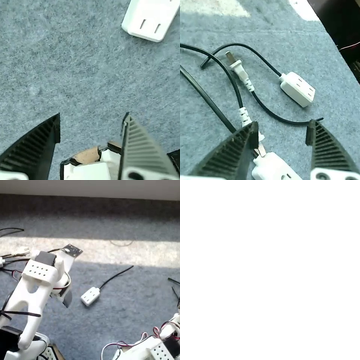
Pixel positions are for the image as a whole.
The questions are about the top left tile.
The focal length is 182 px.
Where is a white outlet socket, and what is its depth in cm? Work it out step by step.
Pixel: (153, 15)
Edges: (129, 5), (171, 21)
Apparent size = sqrt((171 - 129)^2 + (21 - 5)^2) = 45 px
Real size: about 3.3 cm
Distance = focal length * real size / apparent size = 182 * 3.3 / 45 = 13.3 cm
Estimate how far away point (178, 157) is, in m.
0.23
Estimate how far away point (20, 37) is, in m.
0.15
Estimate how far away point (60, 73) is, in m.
0.17
